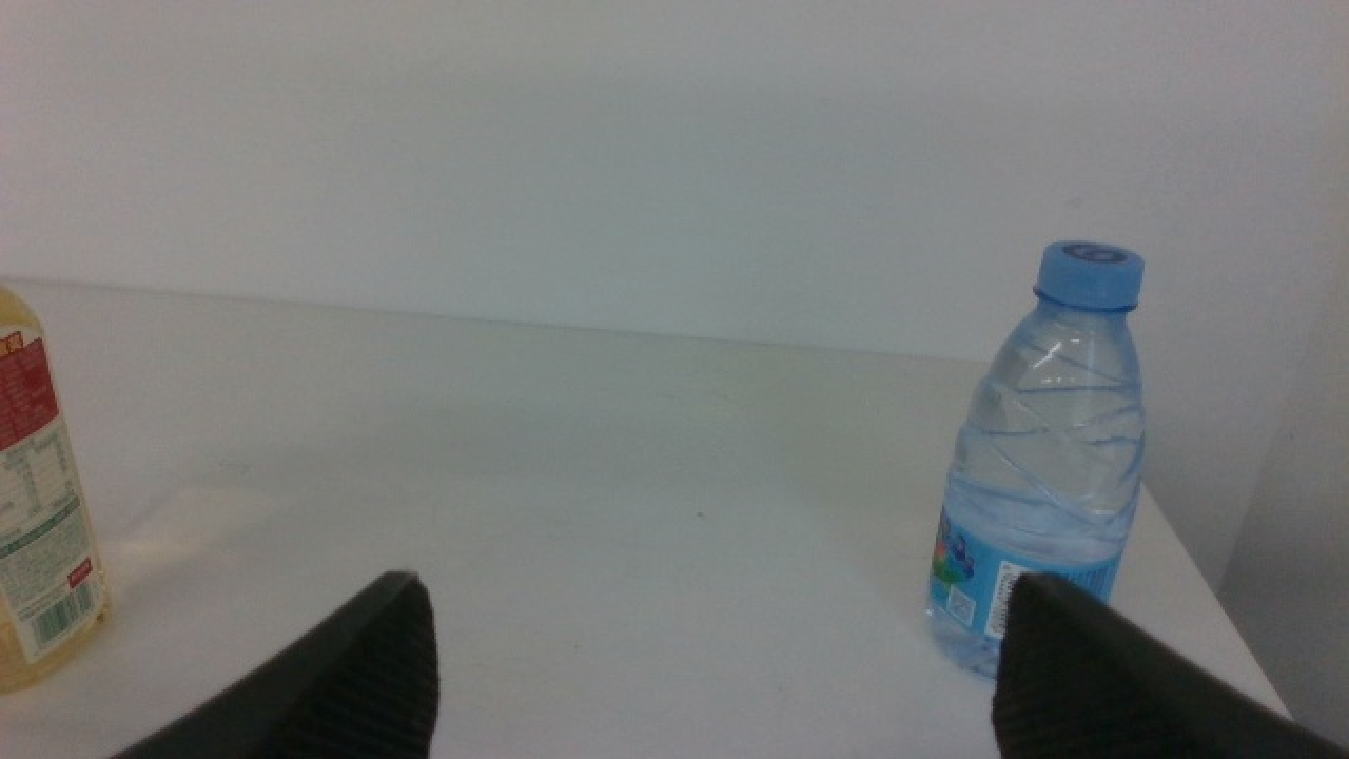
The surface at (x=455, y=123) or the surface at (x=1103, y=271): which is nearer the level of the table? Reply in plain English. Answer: The one that's lower is the surface at (x=455, y=123).
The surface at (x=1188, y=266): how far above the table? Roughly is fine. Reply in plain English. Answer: The surface at (x=1188, y=266) is 7 cm above the table.
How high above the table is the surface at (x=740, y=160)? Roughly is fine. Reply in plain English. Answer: Relative to the table, the height of the surface at (x=740, y=160) is 12 cm.
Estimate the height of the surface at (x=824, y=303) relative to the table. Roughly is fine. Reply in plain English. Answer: Measured up from the table, the surface at (x=824, y=303) is at 3 cm.
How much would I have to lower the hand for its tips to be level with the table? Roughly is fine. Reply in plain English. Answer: The fingertips are 17 cm off the table.
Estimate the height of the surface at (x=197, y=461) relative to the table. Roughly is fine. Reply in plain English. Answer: Relative to the table, the height of the surface at (x=197, y=461) is 0 cm.
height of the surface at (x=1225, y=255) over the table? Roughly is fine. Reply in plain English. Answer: Relative to the table, the height of the surface at (x=1225, y=255) is 8 cm.
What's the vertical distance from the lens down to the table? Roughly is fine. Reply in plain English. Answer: The lens's height over the table is 25 cm.
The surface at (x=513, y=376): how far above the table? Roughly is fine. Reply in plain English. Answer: Relative to the table, the height of the surface at (x=513, y=376) is 0 cm.
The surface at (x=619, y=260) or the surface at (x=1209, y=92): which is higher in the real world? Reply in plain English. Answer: The one that's higher is the surface at (x=1209, y=92).
